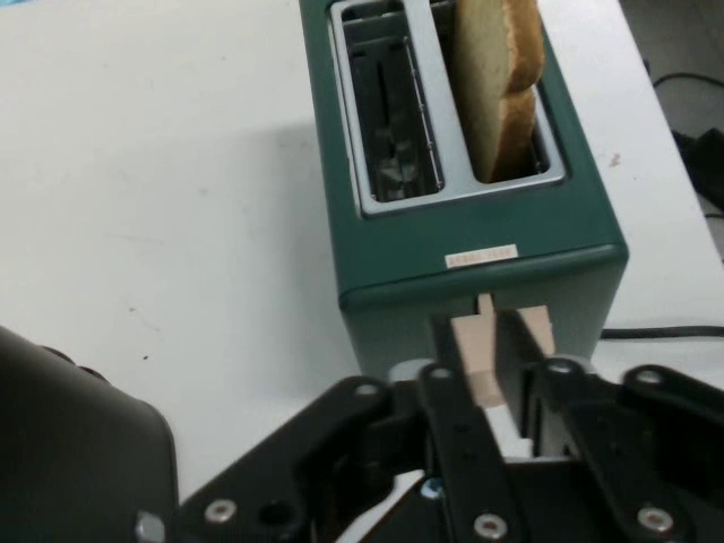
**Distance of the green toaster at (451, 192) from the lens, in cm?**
Approximately 30.4 centimeters

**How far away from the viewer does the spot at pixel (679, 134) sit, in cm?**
Approximately 112.4 centimeters

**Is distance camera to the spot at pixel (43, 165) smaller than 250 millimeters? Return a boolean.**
False

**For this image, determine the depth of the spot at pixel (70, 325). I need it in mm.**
Approximately 485 millimeters

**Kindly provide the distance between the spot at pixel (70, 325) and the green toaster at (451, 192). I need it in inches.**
Approximately 12.3 inches

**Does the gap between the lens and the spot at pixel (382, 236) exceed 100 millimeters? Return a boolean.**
True

